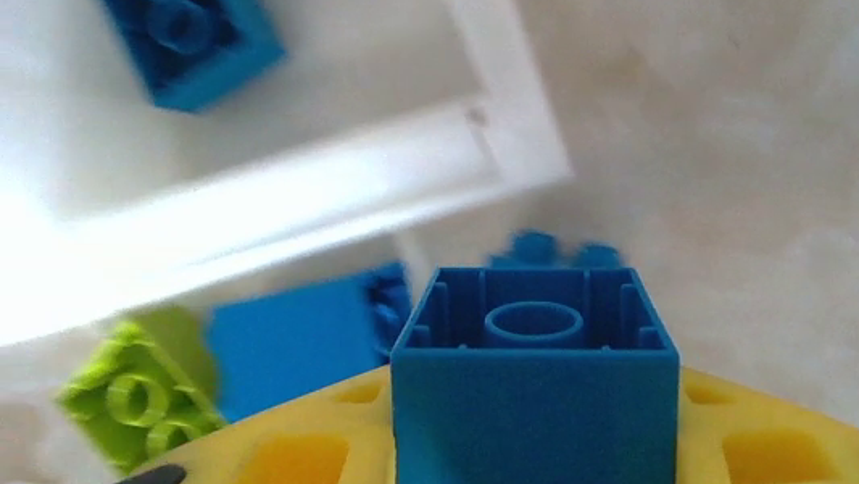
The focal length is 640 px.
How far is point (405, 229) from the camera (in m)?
0.18
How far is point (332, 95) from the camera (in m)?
0.18
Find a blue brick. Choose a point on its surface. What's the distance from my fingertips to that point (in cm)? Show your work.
Where the fingertips would meet: pixel (520, 399), depth ≈ 9.3 cm
Blue brick: pixel (535, 375), depth ≈ 6.5 cm
Ahead = object depth - fingertip depth = 6.5 - 9.3 = -2.8 cm
Right of the fingertips ≈ 0.1 cm
Down from the fingertips ≈ -1.3 cm
Distance = sqrt(ahead^2 + right^2 + down^2) = sqrt((-2.8)^2 + 0.1^2 + (-1.3)^2) = 3.1 cm
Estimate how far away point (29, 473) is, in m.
0.19
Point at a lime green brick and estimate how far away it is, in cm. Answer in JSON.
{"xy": [141, 399], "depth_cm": 16.7}
